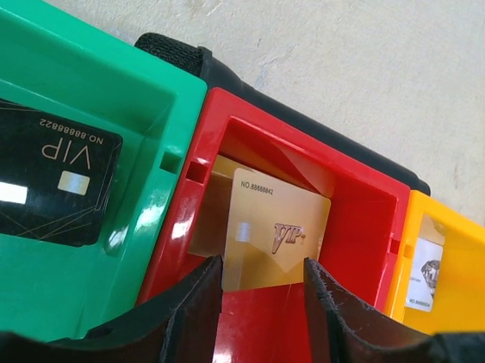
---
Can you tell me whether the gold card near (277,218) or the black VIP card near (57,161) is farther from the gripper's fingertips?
black VIP card

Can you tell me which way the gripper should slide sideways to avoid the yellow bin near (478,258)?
left

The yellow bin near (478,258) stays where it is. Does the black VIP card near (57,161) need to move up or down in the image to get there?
down

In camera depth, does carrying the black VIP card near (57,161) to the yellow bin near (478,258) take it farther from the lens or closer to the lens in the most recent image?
farther

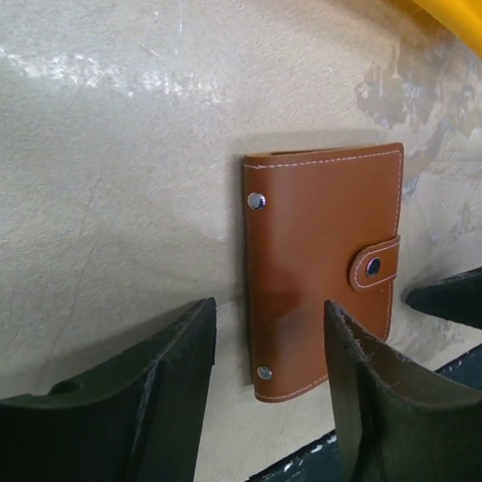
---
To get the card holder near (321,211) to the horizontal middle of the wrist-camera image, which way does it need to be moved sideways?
left

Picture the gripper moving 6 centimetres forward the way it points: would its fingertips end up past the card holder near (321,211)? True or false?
true

